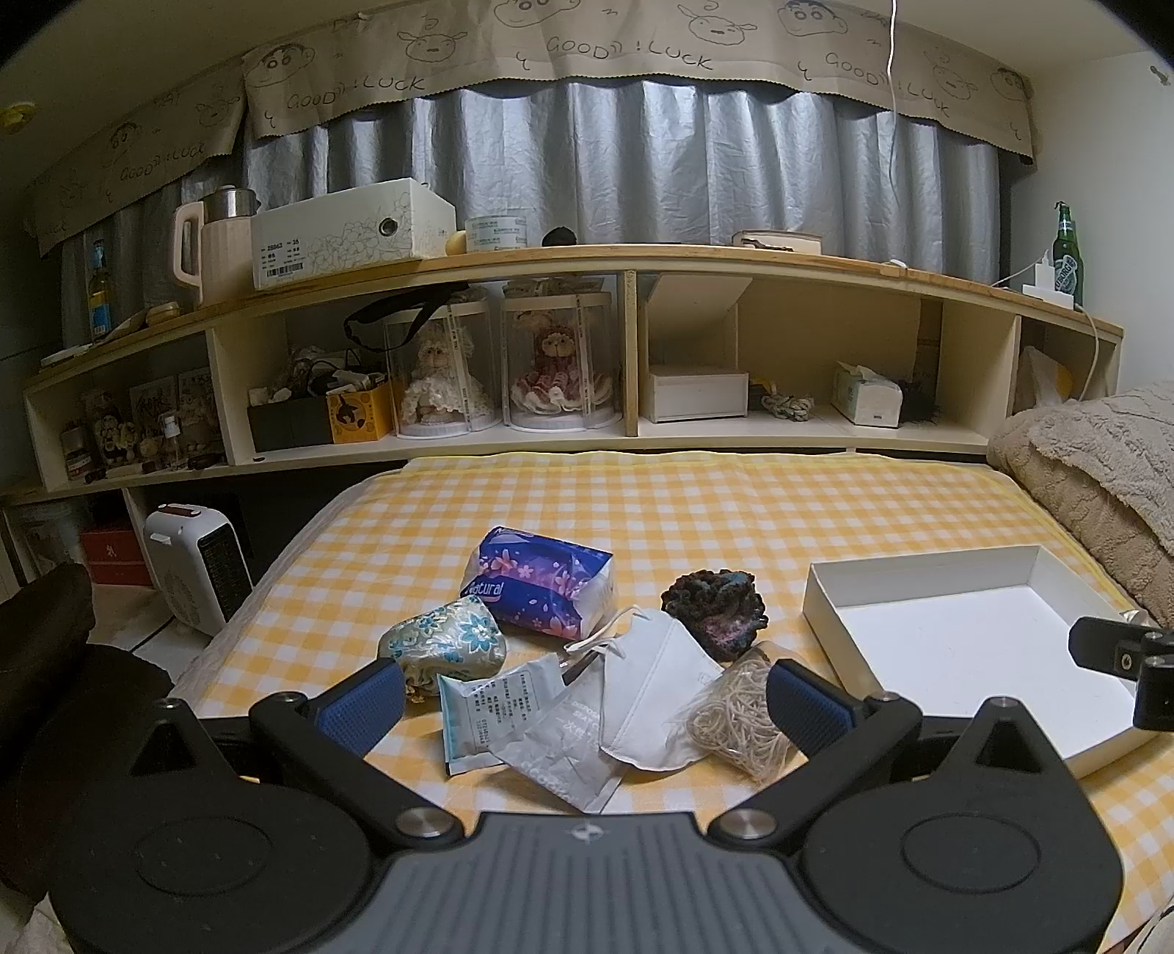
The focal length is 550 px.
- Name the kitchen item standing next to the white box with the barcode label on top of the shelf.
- A pink kettle
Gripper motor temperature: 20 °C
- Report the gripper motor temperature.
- 20 °C
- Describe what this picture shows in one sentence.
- A gripper faces a yellow checked surface holding a pile of small items and an open white box, with shelves and a silver curtain behind.
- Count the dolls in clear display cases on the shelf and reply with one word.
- Two
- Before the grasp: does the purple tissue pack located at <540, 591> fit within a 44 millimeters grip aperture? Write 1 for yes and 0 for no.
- 0
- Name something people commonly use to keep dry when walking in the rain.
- An umbrella
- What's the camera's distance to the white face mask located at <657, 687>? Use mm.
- 372 millimeters.
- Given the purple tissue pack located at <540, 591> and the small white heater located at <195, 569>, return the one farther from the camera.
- The small white heater.
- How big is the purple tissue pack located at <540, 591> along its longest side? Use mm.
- 131 millimeters.
